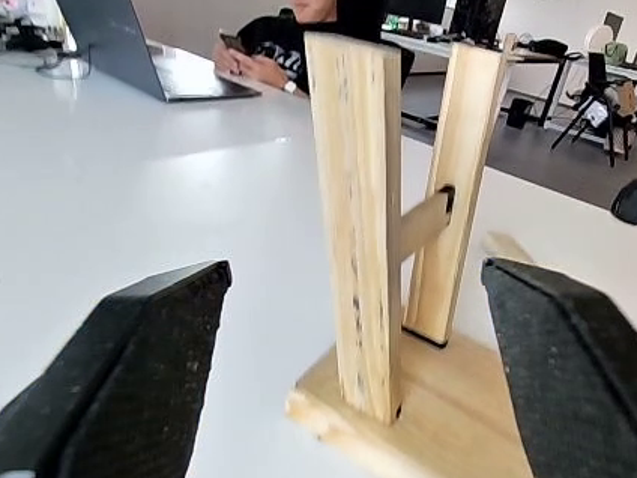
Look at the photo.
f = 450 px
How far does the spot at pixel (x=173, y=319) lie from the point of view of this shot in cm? 7.6 centimeters from the camera.
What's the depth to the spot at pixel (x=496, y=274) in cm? Estimated at 9.0 centimeters.
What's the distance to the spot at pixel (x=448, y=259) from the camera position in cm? Looks like 33.1 centimeters.
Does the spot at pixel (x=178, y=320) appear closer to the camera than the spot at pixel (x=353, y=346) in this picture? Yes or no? yes
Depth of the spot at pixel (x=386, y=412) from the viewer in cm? Roughly 27.1 centimeters.
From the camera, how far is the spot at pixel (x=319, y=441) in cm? The depth is 28.5 centimeters.
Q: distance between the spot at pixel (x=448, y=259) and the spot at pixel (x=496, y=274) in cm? Close to 24.9 centimeters.
